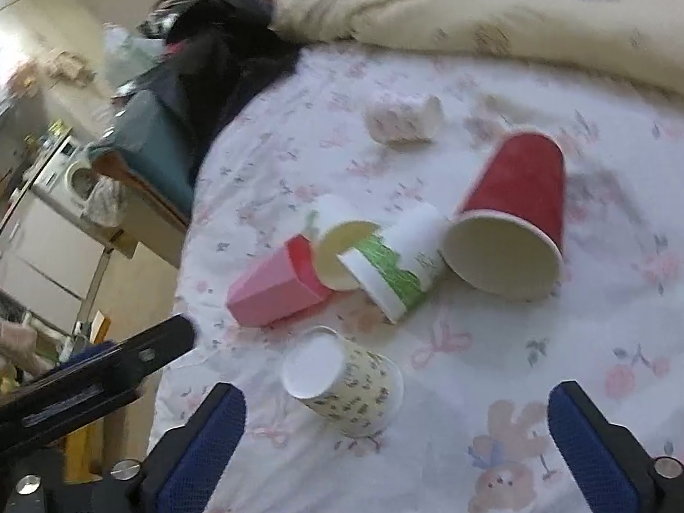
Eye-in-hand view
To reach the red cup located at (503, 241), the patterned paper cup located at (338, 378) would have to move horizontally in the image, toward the right.
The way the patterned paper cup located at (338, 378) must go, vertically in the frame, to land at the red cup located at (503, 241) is up.
